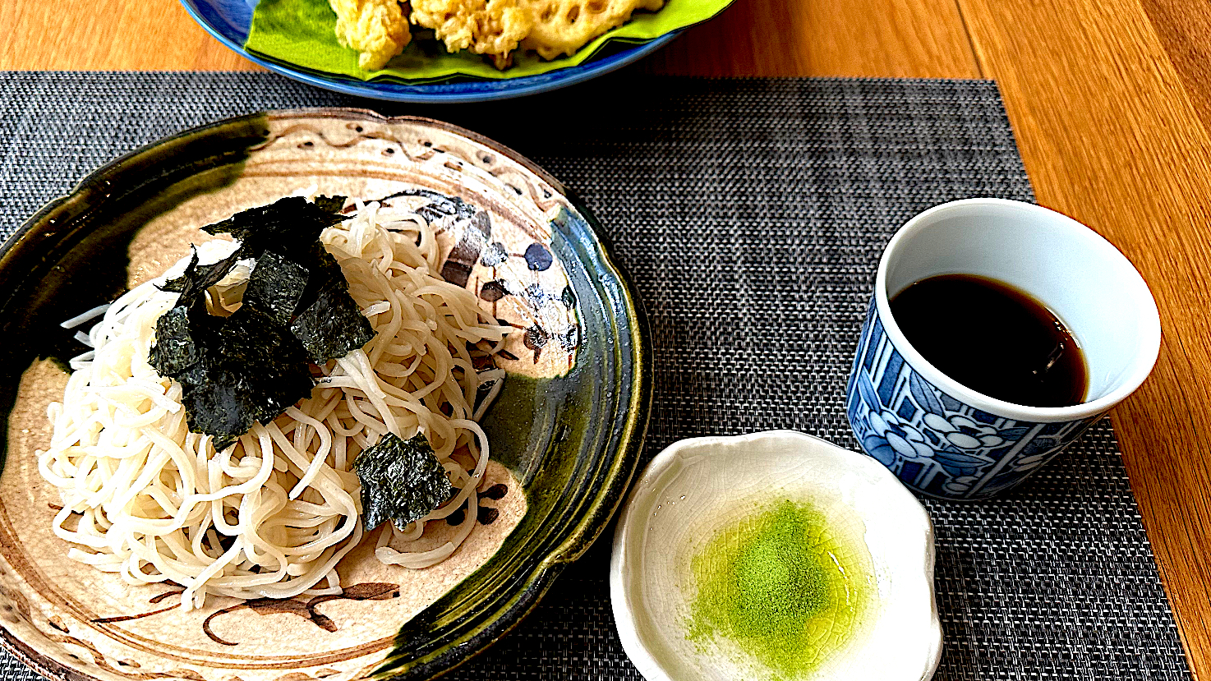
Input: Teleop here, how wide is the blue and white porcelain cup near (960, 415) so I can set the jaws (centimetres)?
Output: roughly 8.0 cm
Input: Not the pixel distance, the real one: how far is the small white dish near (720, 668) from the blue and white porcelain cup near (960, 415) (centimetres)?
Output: roughly 9.6 cm
